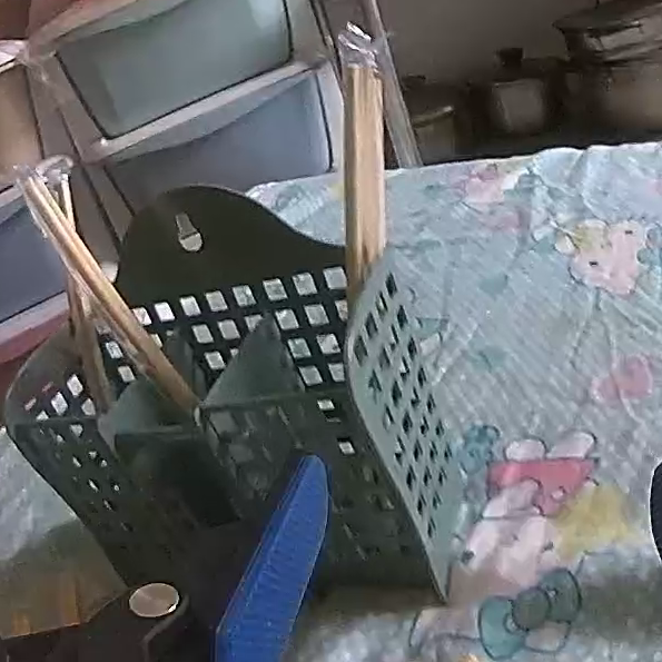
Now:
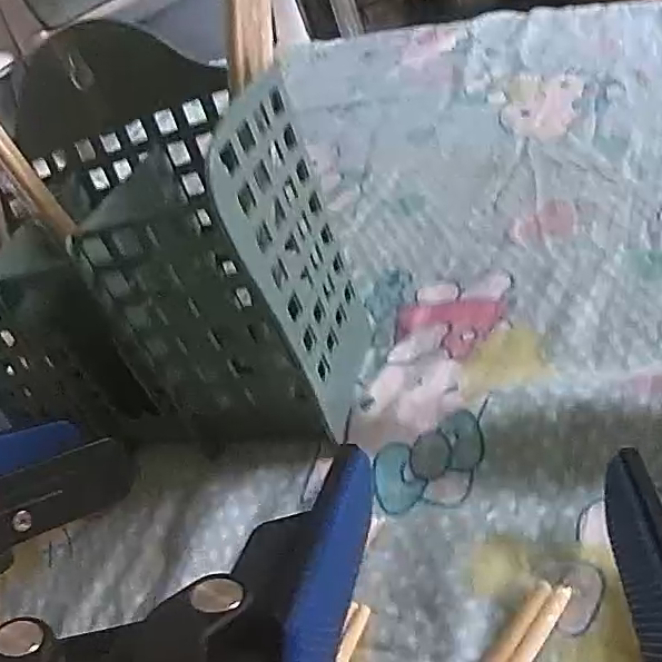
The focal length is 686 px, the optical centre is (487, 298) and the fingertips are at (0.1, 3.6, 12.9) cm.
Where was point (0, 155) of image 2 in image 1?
[100, 299]
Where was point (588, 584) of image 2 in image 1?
out of view
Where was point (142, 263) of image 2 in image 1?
[271, 437]
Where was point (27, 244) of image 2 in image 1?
[140, 402]
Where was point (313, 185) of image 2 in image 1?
[420, 358]
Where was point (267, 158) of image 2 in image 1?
[386, 342]
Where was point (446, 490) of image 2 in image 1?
[546, 638]
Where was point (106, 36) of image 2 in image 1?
[216, 203]
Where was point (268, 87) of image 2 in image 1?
[385, 274]
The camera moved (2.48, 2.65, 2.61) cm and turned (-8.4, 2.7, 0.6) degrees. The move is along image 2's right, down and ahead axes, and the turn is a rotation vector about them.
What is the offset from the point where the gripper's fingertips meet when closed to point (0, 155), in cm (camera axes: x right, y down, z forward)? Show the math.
Match in image 1: (100, 299)
Lens distortion: too large to triangulate
Depth ≈ 21.0 cm
Right of the camera ≈ -18.7 cm
Down from the camera ≈ -5.5 cm
From the fingertips = (right, down, depth) − fingertips = (-18.7, -5.5, 21.0) − (0.1, 3.6, 12.9) = (-18.8, -9.1, 8.1) cm
Between the fingers? no
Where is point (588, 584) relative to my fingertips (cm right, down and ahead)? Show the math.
Match in image 1: out of view, so can't triangulate
Depth ≈ 17.9 cm
Right of the camera ≈ 2.8 cm
Down from the camera ≈ 8.0 cm
From the fingertips = (right, down, depth) − fingertips = (2.8, 8.0, 17.9) − (0.1, 3.6, 12.9) = (2.7, 4.4, 5.0) cm
Between the fingers? no
